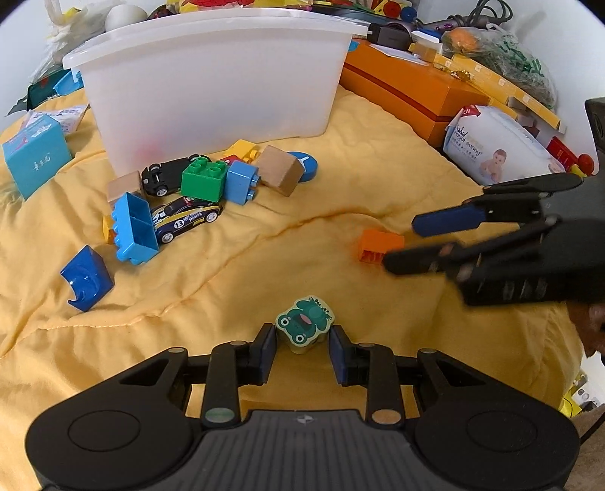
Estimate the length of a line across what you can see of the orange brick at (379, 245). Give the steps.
Actual size ≈ 2.5 cm
Opposite edges: (376, 264), (383, 230)
Apparent size = √((383 − 376)² + (264 − 230)²) = 35 px
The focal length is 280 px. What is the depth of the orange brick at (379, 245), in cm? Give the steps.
Depth = focal length × actual size / apparent size = 280 × 2.5 / 35 = 20.0 cm
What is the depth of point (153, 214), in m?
0.187
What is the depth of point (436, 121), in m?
0.301
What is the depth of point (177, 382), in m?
0.076
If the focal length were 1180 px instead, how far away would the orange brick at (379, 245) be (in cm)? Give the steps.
Depth = focal length × actual size / apparent size = 1180 × 2.5 / 35 = 84.3 cm
